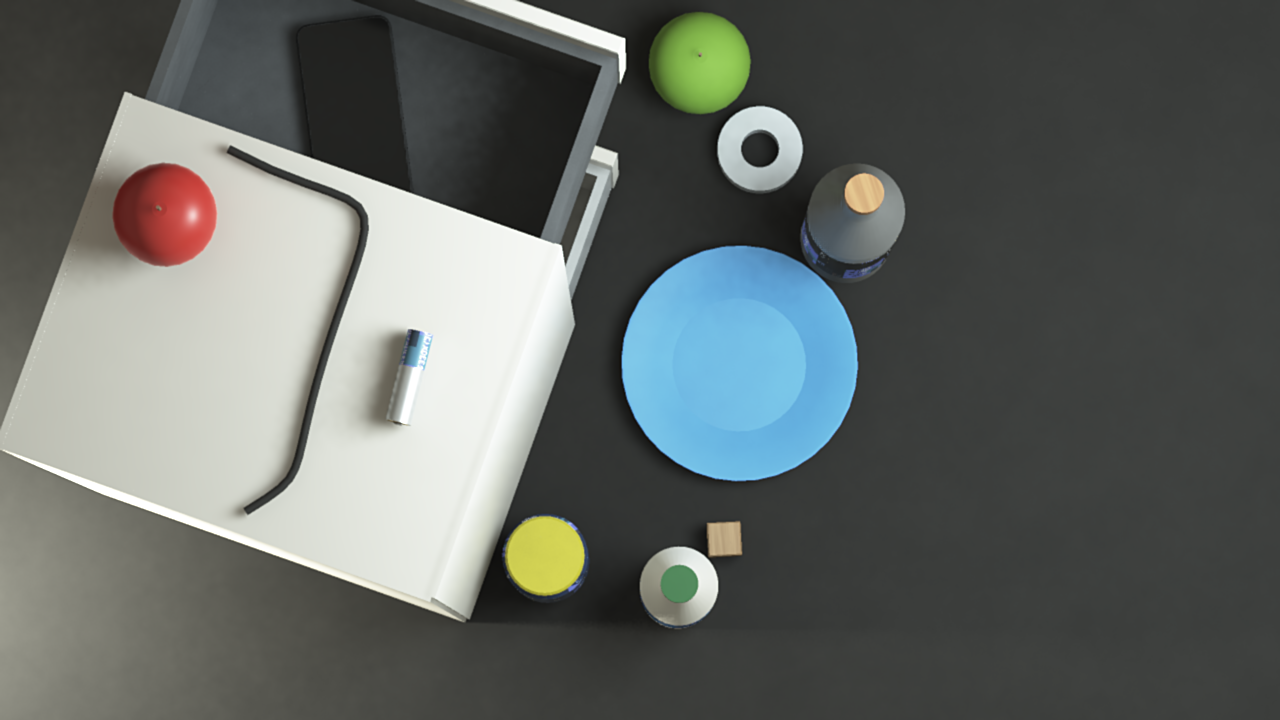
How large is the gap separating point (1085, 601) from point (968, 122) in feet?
1.348

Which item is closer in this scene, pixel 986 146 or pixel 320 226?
pixel 320 226

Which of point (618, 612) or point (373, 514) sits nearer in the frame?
point (373, 514)

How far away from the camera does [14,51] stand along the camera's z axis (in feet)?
11.783

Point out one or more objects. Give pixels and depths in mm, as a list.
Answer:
- bottle (852, 222): 3340 mm
- jar (546, 558): 3435 mm

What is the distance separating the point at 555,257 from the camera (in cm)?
298.5

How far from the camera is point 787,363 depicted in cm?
356.4

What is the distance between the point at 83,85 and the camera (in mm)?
3589

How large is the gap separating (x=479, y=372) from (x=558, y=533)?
0.479 meters

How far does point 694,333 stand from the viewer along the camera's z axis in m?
3.566

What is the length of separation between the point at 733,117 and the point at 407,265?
0.644m

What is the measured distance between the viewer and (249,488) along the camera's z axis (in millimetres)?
2972

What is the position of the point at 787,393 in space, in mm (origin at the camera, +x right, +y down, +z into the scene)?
(123, 28, 3562)

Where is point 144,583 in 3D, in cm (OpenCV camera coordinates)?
(-41.0, 18.5, 355.3)

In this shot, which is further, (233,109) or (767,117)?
(767,117)

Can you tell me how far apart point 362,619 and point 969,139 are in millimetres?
645

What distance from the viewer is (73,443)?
2.974m

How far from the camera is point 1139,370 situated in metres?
3.568
